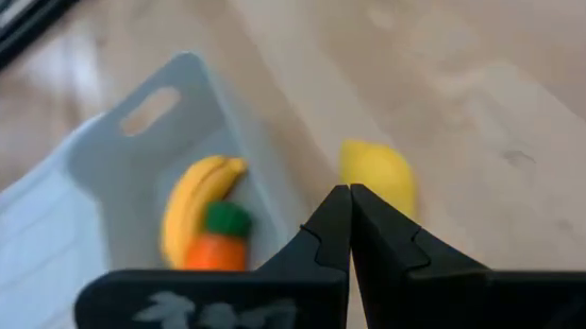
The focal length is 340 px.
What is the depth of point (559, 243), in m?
0.176
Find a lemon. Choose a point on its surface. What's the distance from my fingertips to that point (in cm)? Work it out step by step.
Where the fingertips would meet: at (348, 198), depth ≈ 10.9 cm
Lemon: at (378, 174), depth ≈ 19.3 cm
Forward = object depth - fingertip depth = 19.3 - 10.9 = 8.4 cm
Right of the fingertips ≈ 2.5 cm
Down from the fingertips ≈ 0.1 cm
Straight-line distance = √(forward² + right² + down²) = √(8.4² + 2.5² + 0.1²) = 8.8 cm
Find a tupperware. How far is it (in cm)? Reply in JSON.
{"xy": [99, 159], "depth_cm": 26.6}
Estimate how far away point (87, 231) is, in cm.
30.3
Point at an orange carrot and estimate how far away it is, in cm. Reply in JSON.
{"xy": [217, 241], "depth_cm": 22.6}
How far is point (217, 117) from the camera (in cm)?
29.8
